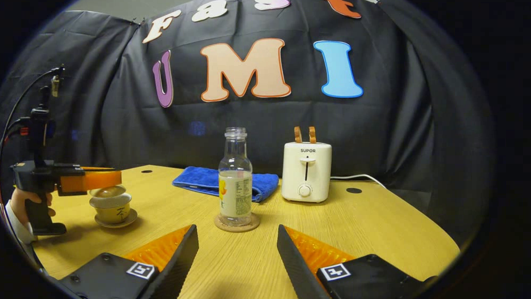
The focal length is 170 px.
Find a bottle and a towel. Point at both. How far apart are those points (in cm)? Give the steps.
Bottle: at (234, 165), depth: about 27.8 cm
Towel: at (198, 178), depth: about 53.3 cm
Offset across the image: about 14.6 cm
Depth offset = 53.3 - 27.8 = 25.5 cm
Total distance = sqrt(offset across the image^2 + depth offset^2) = sqrt(14.6^2 + 25.5^2) = 29.4 cm
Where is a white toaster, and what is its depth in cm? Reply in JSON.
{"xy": [307, 159], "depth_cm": 36.8}
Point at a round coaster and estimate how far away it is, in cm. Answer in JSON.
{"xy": [234, 229], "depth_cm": 28.1}
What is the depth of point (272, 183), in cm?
48.9
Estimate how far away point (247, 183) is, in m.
0.285
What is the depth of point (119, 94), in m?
0.854
